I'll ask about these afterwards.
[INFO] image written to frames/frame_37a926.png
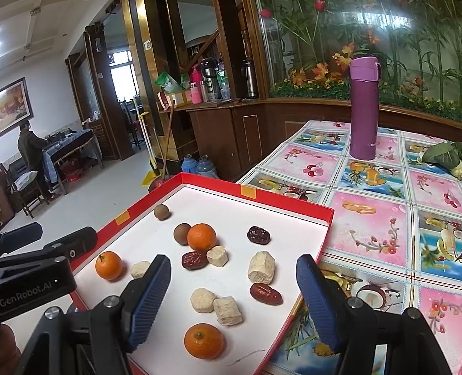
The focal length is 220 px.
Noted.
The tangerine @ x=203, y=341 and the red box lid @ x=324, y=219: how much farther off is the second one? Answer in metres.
0.124
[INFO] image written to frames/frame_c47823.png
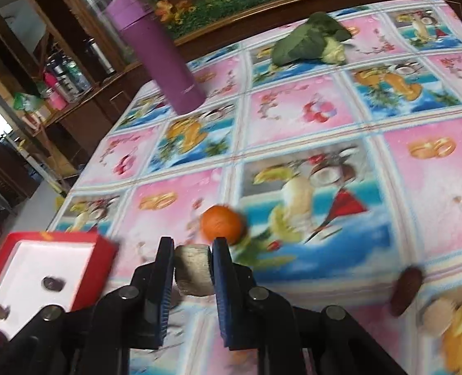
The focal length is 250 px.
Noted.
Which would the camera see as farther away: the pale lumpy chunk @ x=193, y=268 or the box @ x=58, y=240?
box
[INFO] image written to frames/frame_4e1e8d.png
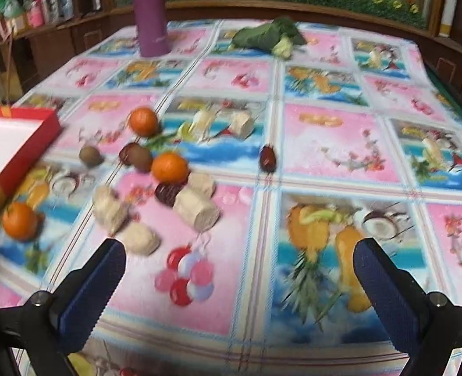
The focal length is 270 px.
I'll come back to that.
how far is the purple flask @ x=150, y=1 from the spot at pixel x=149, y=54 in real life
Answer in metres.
0.107
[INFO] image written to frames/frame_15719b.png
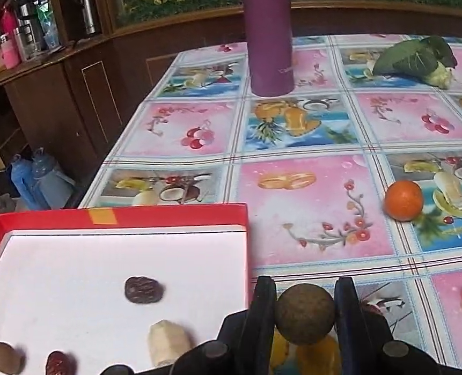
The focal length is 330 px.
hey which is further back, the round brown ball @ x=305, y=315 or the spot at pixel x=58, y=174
spot at pixel x=58, y=174
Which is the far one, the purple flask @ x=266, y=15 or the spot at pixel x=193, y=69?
spot at pixel x=193, y=69
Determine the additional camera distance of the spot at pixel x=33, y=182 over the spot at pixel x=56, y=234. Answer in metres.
1.162
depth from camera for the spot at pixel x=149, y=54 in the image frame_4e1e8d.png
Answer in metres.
0.464
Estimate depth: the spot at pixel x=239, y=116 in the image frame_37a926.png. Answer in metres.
1.503
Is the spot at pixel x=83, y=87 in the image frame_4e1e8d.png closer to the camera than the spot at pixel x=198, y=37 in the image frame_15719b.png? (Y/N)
Y.
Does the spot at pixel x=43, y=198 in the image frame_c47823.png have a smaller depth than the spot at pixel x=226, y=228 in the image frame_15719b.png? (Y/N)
N.
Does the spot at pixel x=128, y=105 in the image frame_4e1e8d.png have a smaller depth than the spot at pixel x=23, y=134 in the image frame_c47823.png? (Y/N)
Y.
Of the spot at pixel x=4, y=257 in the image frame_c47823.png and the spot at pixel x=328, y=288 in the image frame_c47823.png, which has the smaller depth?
spot at pixel x=328, y=288 in the image frame_c47823.png
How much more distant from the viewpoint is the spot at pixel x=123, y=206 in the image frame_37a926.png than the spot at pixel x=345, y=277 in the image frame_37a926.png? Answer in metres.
1.817
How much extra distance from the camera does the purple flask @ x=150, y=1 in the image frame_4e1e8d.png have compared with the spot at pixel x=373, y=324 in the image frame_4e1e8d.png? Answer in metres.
0.248
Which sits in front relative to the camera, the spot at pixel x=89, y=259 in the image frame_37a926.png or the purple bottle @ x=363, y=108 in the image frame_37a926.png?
spot at pixel x=89, y=259 in the image frame_37a926.png
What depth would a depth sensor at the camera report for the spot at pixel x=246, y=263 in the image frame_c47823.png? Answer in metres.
0.186
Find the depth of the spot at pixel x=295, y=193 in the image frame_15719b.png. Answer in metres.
0.294
